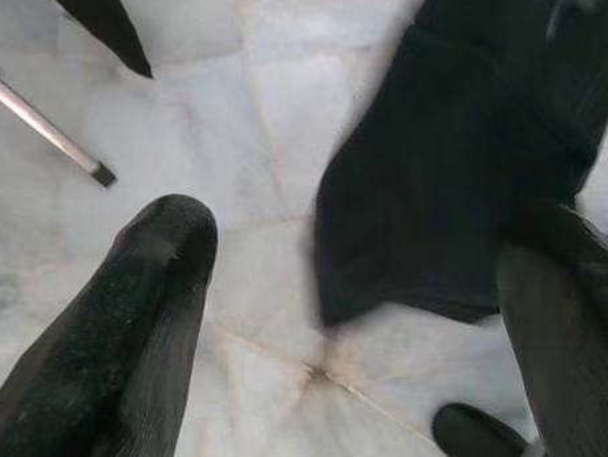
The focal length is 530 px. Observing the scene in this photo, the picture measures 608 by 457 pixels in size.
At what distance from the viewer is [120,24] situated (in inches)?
29.70

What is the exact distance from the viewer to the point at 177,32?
900 mm

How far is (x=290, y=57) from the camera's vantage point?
2.785 ft

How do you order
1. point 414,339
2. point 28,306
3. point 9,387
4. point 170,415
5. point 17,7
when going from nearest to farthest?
point 9,387 → point 170,415 → point 414,339 → point 28,306 → point 17,7

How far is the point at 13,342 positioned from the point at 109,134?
34.8cm

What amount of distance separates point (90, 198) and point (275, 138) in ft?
1.005

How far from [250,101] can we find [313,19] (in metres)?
0.178

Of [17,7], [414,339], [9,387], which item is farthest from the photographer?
[17,7]

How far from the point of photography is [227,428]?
2.295 ft

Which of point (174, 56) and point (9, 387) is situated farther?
point (174, 56)

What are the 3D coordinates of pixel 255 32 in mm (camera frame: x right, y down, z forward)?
(-80, -327, 869)

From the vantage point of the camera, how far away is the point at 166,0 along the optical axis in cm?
92.1

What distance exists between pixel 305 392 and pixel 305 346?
2.33 inches

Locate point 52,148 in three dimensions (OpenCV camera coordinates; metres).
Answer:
(-0.414, -0.133, 0.869)

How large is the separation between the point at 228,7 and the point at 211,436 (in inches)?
26.75

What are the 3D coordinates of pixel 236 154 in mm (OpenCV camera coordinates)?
(-102, -115, 816)

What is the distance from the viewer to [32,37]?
3.053ft

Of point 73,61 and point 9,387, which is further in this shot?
point 73,61

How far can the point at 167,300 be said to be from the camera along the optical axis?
0.067 meters

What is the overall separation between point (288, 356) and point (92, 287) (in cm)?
66.7

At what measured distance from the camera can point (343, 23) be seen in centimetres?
85.3

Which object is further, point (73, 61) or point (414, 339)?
point (73, 61)

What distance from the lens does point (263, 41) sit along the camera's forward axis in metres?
0.862
